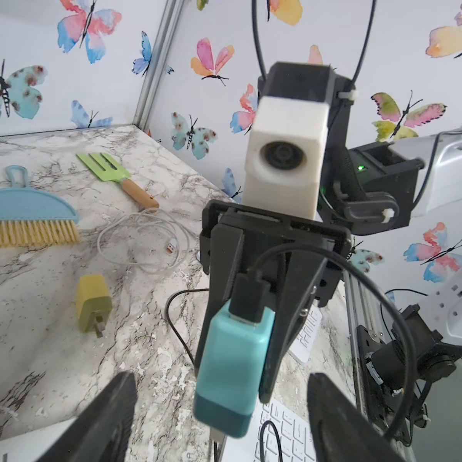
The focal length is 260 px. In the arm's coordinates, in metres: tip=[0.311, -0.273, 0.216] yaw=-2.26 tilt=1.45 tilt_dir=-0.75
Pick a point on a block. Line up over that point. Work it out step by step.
Block: at (231, 369)
Going straight down, the gripper lands at: (207, 395)
Offset right in the picture ≈ 0.006 m
Offset up in the picture ≈ 0.006 m
Picture right, in the arm's axes = (cos(yaw), sin(yaw)) = (cos(-2.26), sin(-2.26)) = (-0.636, -0.772)
Picture up, in the arm's axes = (-sin(yaw), cos(yaw)) = (0.772, -0.636)
Move = offset right × picture right + offset up × picture up = 0.006 × (-0.636, -0.772) + 0.006 × (0.772, -0.636) = (0.001, -0.008) m
New position = tip + move = (0.311, -0.273) + (0.001, -0.008) = (0.312, -0.281) m
Length of the move = √(0.001² + (-0.008)²) = 0.008 m
Lined up before the move (within 0.02 m)? 0.008 < 0.02, so yes
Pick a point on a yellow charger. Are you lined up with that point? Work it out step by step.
Yellow charger: at (92, 302)
Going straight down, the gripper lands at: (207, 395)
Offset right in the picture ≈ -0.070 m
Offset up in the picture ≈ 0.140 m
Picture right, in the arm's axes = (cos(yaw), sin(yaw)) = (cos(-2.26), sin(-2.26)) = (-0.636, -0.772)
Picture up, in the arm's axes = (-sin(yaw), cos(yaw)) = (0.772, -0.636)
Move = offset right × picture right + offset up × picture up = -0.070 × (-0.636, -0.772) + 0.140 × (0.772, -0.636) = (0.153, -0.035) m
New position = tip + move = (0.311, -0.273) + (0.153, -0.035) = (0.464, -0.308) m
Length of the move = √(0.153² + (-0.035)²) = 0.157 m
Lined up (within 0.02 m)? 0.157 ≥ 0.02, so no
